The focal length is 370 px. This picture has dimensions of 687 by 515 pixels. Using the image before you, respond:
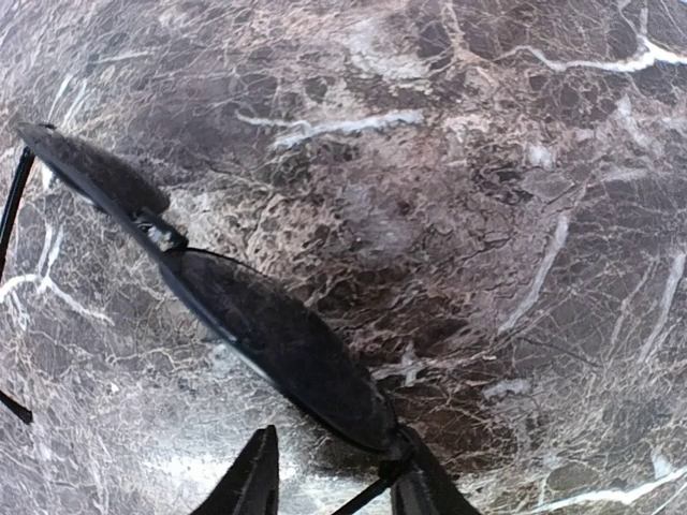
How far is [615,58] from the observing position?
0.308 ft

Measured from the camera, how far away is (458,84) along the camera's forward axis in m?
0.104

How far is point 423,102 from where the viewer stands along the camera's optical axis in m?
0.105

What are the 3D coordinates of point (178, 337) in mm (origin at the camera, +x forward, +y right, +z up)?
(116, -53, -27)

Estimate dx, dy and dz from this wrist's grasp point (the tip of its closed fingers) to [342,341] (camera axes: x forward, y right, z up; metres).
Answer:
(0.013, 0.002, 0.027)

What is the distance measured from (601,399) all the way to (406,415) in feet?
0.221

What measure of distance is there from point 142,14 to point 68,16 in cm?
6.5

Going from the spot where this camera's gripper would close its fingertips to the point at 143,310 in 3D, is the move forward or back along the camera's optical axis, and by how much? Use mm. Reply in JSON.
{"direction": "forward", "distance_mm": 25}

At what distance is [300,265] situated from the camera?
0.361 ft

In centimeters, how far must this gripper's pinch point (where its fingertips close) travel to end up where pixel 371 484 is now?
2.8

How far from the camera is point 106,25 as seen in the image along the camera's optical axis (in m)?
0.129

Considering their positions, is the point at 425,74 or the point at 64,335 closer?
the point at 425,74

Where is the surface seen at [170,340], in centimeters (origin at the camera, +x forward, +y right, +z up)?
(11.7, -5.6, -2.8)

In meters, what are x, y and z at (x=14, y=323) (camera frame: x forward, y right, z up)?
(0.133, -0.158, -0.032)

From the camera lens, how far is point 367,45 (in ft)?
0.357

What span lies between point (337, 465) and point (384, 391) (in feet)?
0.100

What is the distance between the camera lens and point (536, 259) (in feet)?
0.325

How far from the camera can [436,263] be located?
0.104m

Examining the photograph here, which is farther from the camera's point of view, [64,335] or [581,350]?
[64,335]

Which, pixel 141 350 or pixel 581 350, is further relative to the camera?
pixel 141 350

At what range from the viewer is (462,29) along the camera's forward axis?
0.104 meters

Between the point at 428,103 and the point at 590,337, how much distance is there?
9.0 centimetres

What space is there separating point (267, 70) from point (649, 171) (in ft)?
0.453

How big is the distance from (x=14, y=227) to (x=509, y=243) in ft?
0.695

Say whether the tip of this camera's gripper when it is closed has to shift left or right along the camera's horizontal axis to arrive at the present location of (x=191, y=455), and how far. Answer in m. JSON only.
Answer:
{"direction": "left", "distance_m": 0.052}
